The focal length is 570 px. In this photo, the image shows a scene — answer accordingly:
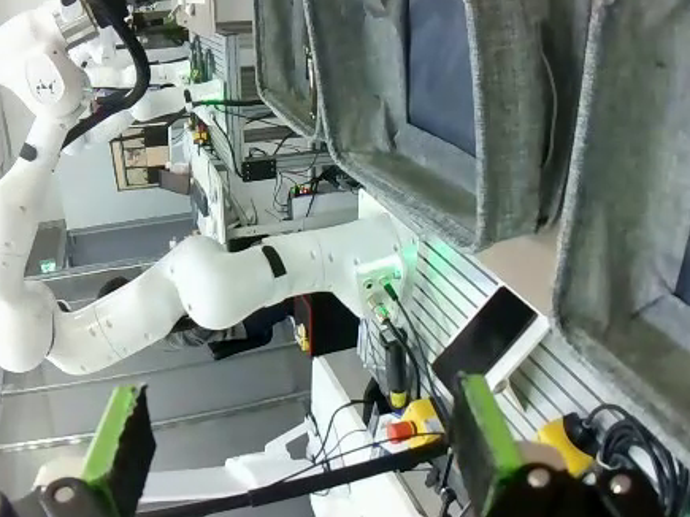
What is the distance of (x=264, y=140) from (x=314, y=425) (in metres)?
1.46

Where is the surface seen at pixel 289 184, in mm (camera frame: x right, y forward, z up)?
(-240, 2466, 321)

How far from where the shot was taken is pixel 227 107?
2092 mm

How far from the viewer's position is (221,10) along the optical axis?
218.4cm

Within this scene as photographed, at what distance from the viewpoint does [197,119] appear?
2.54 metres

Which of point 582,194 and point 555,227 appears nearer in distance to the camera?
point 582,194

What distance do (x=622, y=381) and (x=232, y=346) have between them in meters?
3.08

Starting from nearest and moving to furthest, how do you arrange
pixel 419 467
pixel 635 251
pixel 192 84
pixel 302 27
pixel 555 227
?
pixel 635 251
pixel 555 227
pixel 302 27
pixel 419 467
pixel 192 84

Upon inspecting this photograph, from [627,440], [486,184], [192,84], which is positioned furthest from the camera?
[192,84]

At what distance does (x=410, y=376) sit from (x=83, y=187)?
446.4 cm

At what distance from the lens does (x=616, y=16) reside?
25.9 centimetres

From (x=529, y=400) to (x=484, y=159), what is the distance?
46.7 cm

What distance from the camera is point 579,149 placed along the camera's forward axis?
29.5 cm

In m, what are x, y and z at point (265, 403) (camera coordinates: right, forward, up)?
(-0.550, 3.945, -1.036)

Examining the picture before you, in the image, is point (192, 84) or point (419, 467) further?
point (192, 84)

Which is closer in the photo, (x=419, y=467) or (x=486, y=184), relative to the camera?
(x=486, y=184)

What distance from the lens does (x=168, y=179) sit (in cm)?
314.7

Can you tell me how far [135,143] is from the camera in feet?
10.14

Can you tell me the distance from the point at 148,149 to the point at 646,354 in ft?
10.38

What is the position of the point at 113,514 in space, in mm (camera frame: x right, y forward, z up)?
(-41, 90, -47)

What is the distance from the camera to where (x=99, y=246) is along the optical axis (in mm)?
4980

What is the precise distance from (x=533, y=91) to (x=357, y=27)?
29.0 cm

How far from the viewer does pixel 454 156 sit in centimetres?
55.2
